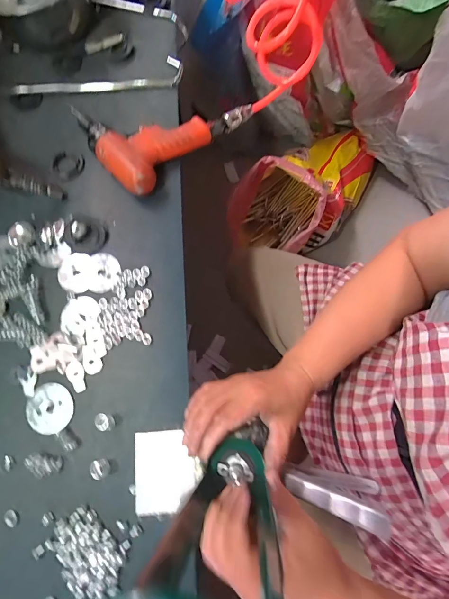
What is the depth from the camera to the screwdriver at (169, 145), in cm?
43.2
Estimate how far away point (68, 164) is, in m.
0.423
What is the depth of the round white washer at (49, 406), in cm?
33.2
